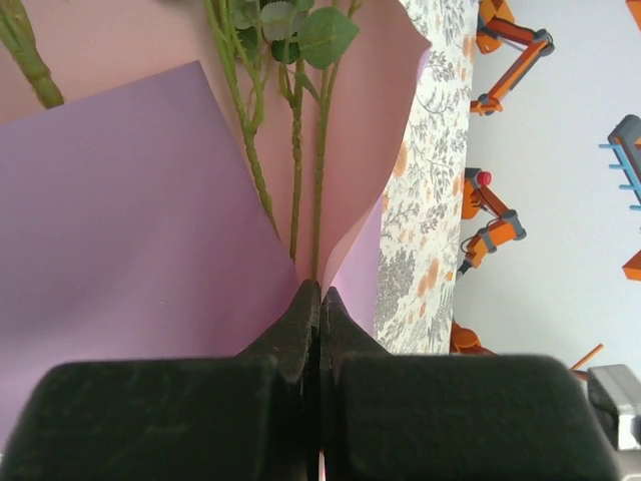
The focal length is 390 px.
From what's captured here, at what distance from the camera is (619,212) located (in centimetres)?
58.9

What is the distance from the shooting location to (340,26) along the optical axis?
20.1 centimetres

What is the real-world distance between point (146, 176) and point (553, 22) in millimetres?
669

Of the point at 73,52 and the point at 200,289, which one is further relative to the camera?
the point at 200,289

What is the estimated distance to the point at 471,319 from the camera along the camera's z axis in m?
0.76

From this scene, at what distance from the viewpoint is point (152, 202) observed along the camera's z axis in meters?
0.18

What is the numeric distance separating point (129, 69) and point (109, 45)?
0.038 feet

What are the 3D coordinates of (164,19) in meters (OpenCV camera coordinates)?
(-0.071, -0.104, 0.182)

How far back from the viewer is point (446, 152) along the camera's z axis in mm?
545

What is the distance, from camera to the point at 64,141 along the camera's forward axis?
0.15 meters

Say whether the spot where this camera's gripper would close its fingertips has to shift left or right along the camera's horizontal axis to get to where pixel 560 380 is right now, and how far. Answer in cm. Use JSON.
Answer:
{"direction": "right", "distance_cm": 1.9}

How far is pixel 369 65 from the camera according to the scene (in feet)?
0.68

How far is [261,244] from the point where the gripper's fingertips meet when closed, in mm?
87

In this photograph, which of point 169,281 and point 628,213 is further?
point 628,213

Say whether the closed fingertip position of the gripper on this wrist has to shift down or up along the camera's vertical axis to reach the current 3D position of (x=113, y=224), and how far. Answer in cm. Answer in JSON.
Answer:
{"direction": "up", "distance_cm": 2.6}

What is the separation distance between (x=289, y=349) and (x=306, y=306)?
0.112 ft

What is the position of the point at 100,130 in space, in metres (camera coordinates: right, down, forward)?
(-0.089, -0.045, 0.160)

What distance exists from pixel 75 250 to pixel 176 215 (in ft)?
0.15

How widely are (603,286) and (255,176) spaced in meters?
0.64

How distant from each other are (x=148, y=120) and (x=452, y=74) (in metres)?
0.46

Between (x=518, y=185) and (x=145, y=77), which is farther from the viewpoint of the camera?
(x=518, y=185)

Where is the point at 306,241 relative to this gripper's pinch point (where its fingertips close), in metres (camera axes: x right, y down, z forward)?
(-0.007, -0.019, 0.096)

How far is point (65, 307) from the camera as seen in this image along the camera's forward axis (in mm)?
158

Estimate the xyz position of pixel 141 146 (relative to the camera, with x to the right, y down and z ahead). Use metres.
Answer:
(-0.078, -0.042, 0.173)

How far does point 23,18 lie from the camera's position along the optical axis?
0.14 meters

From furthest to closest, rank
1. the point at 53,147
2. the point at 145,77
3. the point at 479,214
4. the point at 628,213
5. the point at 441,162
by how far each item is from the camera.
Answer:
the point at 479,214 > the point at 628,213 > the point at 441,162 > the point at 145,77 > the point at 53,147

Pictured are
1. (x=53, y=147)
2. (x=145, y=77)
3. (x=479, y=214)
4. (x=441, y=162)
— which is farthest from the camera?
(x=479, y=214)
